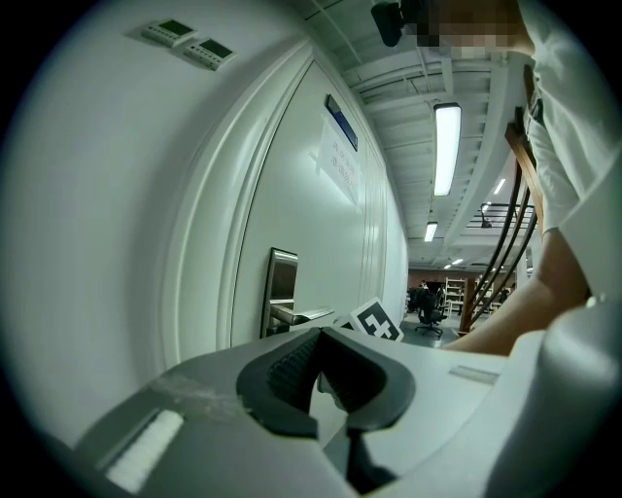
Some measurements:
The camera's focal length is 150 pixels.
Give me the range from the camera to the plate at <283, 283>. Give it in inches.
11.3
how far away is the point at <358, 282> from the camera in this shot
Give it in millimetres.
639
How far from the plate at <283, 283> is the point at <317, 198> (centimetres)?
25.0
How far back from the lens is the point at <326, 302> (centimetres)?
44.3
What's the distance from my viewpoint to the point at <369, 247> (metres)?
0.755
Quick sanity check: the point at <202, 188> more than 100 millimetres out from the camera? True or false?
true
